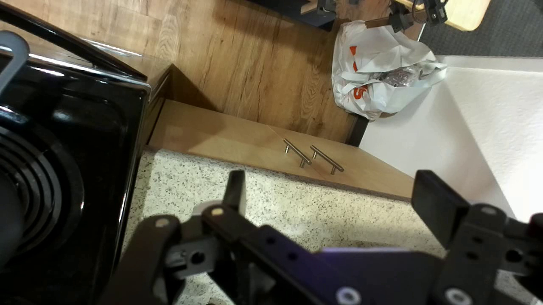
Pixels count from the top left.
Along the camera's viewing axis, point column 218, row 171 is 50.9 cm out.
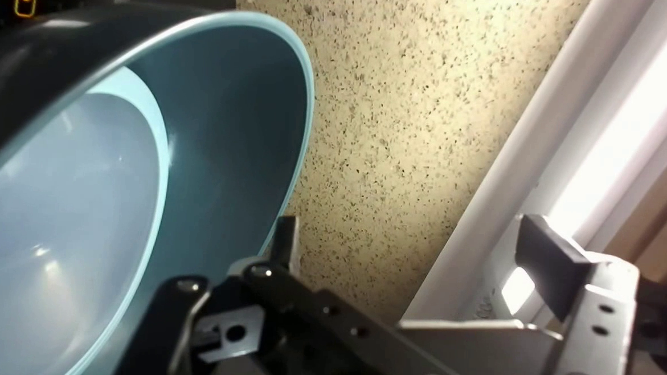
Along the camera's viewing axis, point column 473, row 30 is 39.3 cm out.
